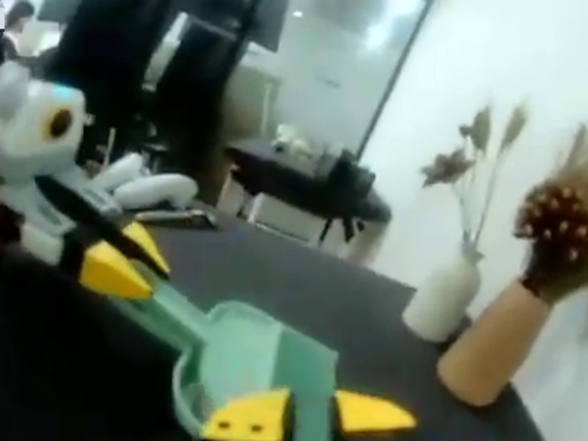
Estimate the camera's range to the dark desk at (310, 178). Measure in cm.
~115.3 cm
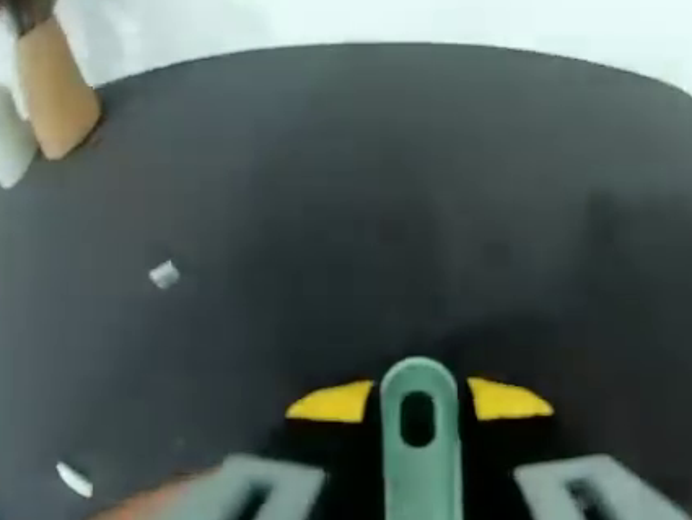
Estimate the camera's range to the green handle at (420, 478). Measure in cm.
~9.6 cm
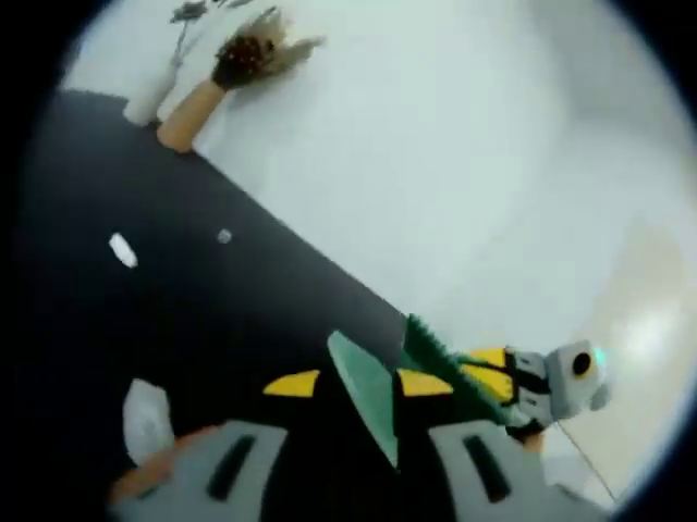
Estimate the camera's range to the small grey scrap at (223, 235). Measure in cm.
~23.7 cm
